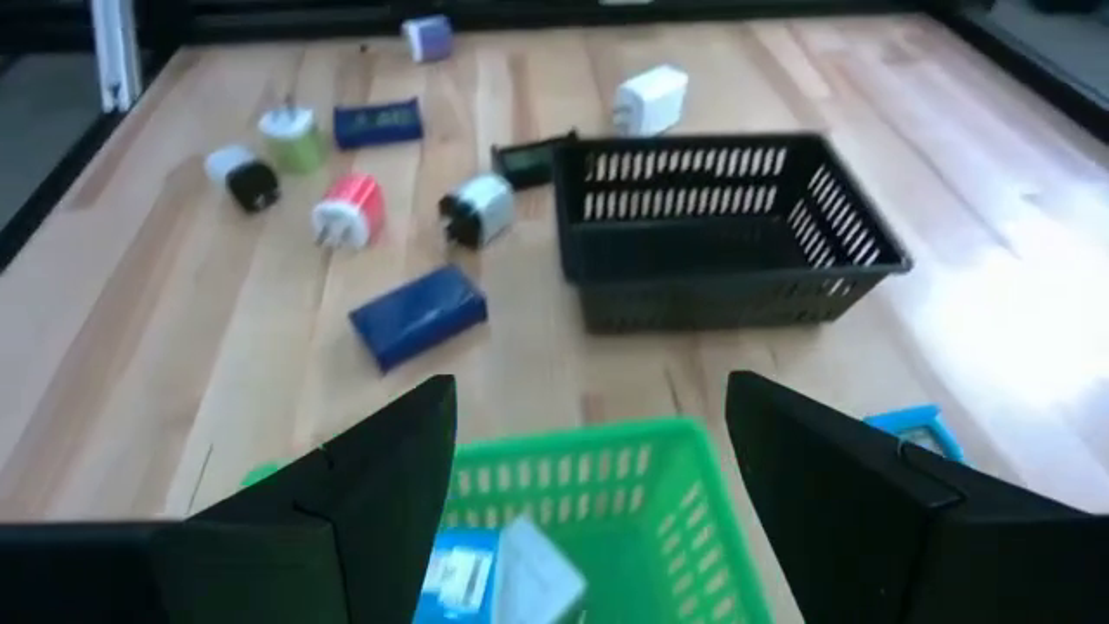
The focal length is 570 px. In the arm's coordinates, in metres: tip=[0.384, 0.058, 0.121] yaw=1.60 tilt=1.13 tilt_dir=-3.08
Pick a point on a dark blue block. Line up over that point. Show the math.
Dark blue block: pixel (418, 316)
Where the gripper would land: (601, 610)
Offset right in the picture ≈ -0.083 m
Offset up in the picture ≈ 0.129 m
Picture right, in the arm's axes = (cos(yaw), sin(yaw)) = (cos(1.60), sin(1.60)) = (-0.029, 1.000)
Picture up, in the arm's axes = (-sin(yaw), cos(yaw)) = (-1.000, -0.029)
Move = offset right · picture right + offset up · picture up = -0.083 · (-0.029, 1.000) + 0.129 · (-1.000, -0.029) = (-0.127, -0.087) m
New position = tip + move = (0.384, 0.058) + (-0.127, -0.087) = (0.257, -0.029) m
Length of the move = √((-0.127)² + (-0.087)²) = 0.154 m
Lined up before the move (within 0.02 m)? 0.154 ≥ 0.02, so no
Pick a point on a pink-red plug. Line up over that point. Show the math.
Pink-red plug: pixel (349, 214)
Where the gripper would land: (601, 610)
Offset right in the picture ≈ -0.130 m
Offset up in the picture ≈ 0.195 m
Picture right, in the arm's axes = (cos(yaw), sin(yaw)) = (cos(1.60), sin(1.60)) = (-0.029, 1.000)
Picture up, in the arm's axes = (-sin(yaw), cos(yaw)) = (-1.000, -0.029)
Move = offset right · picture right + offset up · picture up = -0.130 · (-0.029, 1.000) + 0.195 · (-1.000, -0.029) = (-0.191, -0.136) m
New position = tip + move = (0.384, 0.058) + (-0.191, -0.136) = (0.193, -0.078) m
Length of the move = √((-0.191)² + (-0.136)²) = 0.234 m
Lined up before the move (within 0.02 m)? 0.234 ≥ 0.02, so no
